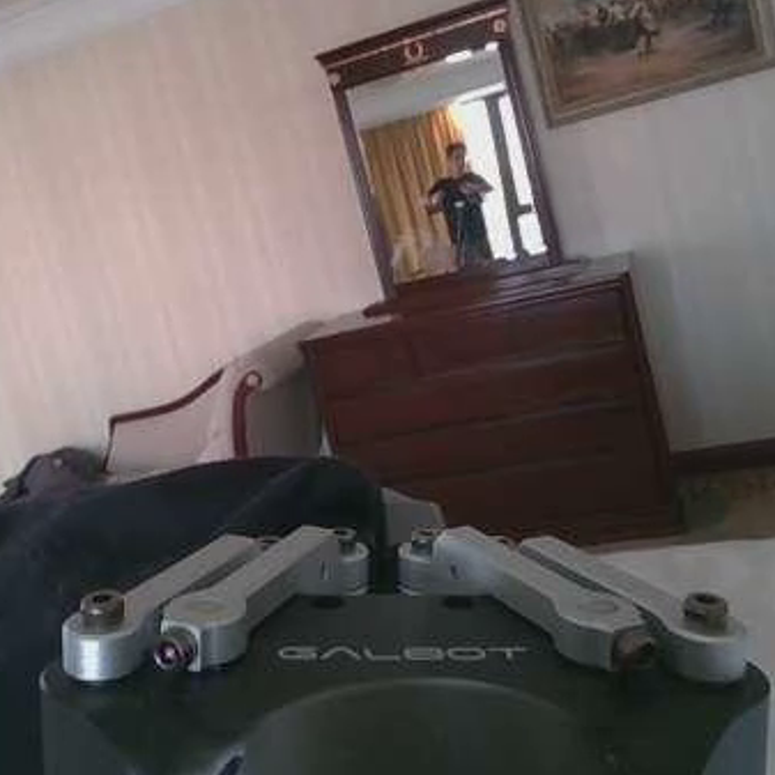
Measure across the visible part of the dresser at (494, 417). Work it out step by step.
Real size ≈ 109.3 cm
Edges: (335, 446), (654, 388)
Apparent size = √((654 - 335)² + (446 - 388)²) = 324 px
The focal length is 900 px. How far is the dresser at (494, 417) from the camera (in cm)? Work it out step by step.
Depth = focal length × real size / apparent size = 900 × 109.3 / 324 = 303.6 cm
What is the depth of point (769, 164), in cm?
310.2
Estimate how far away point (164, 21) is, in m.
3.69
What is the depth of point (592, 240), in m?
3.33
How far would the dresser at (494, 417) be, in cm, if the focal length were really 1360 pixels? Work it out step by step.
Depth = focal length × real size / apparent size = 1360 × 109.3 / 324 = 458.8 cm
